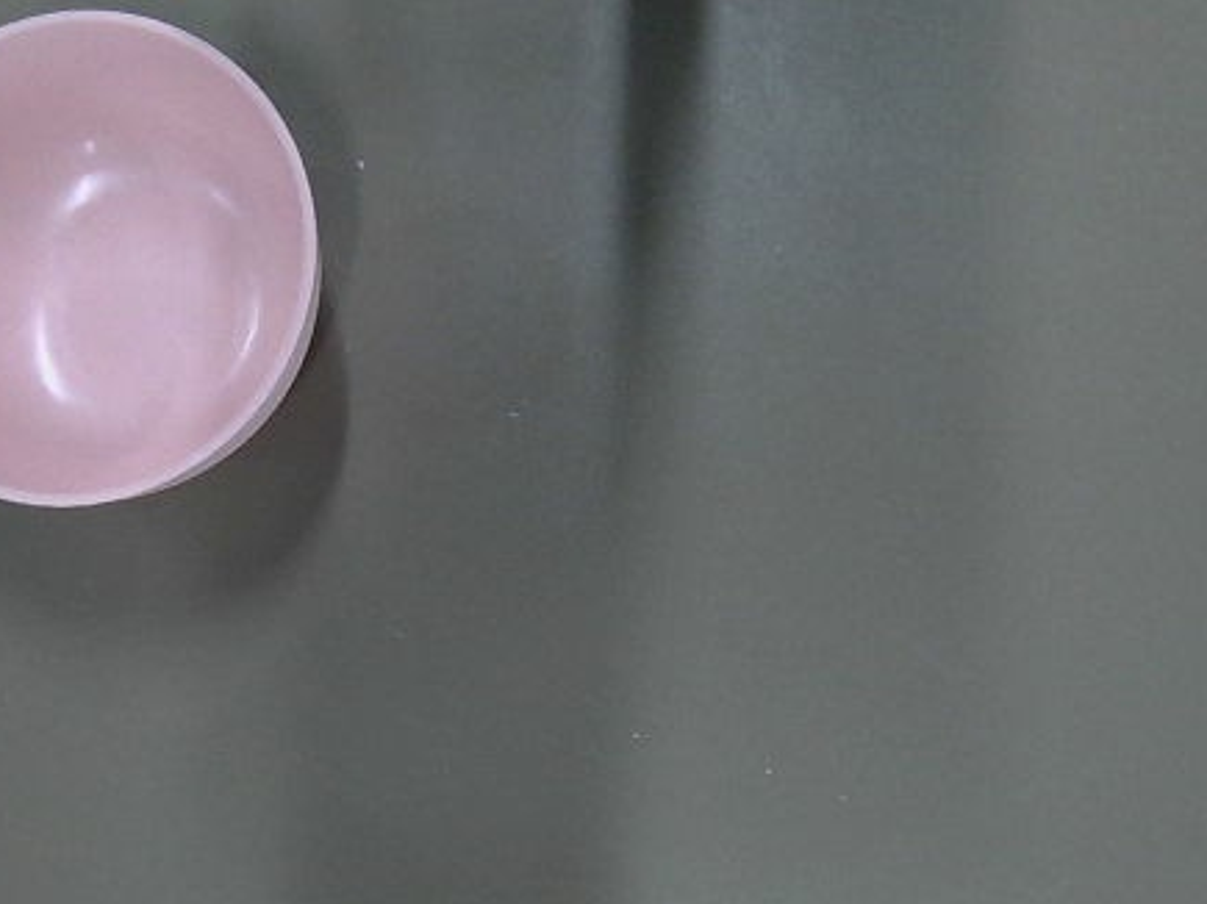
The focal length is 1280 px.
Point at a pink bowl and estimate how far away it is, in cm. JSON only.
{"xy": [76, 259], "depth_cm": 39.6}
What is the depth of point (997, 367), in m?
0.370
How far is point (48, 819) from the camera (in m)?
0.393
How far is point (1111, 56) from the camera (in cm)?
37.2
